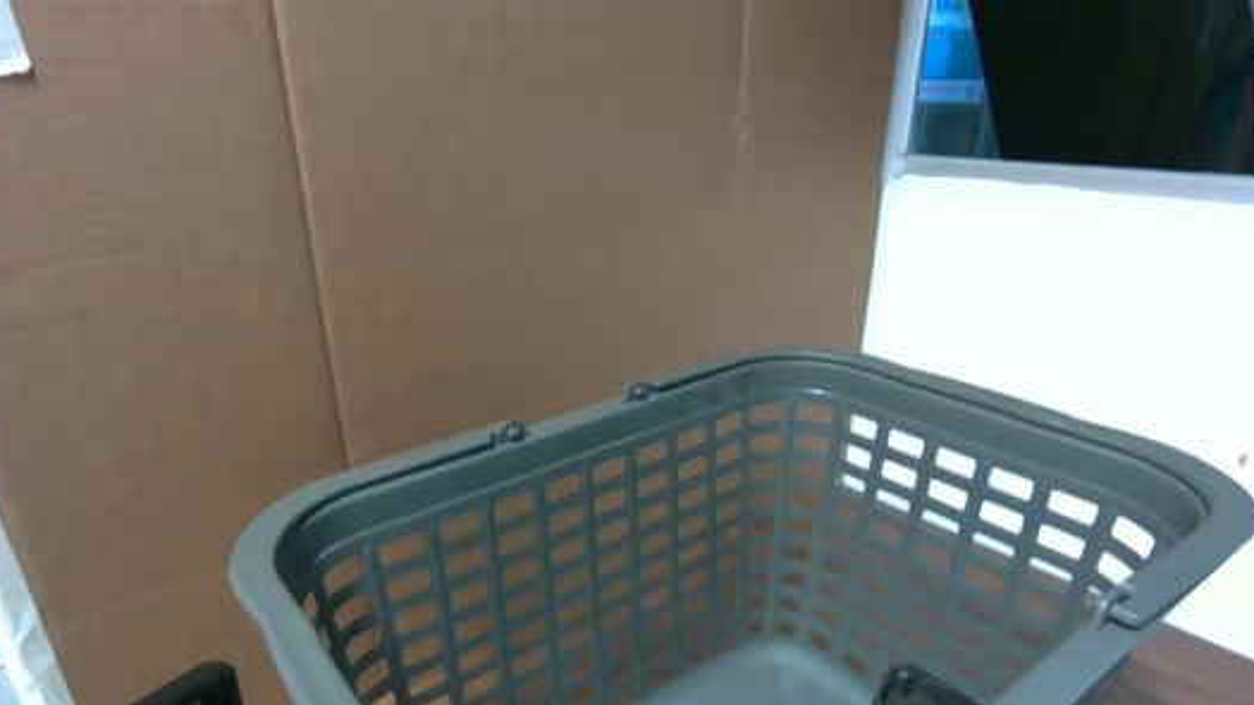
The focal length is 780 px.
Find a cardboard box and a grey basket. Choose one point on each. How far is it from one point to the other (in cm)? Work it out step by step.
Cardboard box: at (579, 223), depth ≈ 57.0 cm
Grey basket: at (775, 526), depth ≈ 58.0 cm
Gap across the image ≈ 26.8 cm
Depth gap = 58.0 - 57.0 = 1.0 cm
Total distance = √(gap across the image² + depth gap²) = √(26.8² + 1.0²) = 26.8 cm
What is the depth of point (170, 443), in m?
0.447
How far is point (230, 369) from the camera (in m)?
0.454
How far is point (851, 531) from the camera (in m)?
0.548
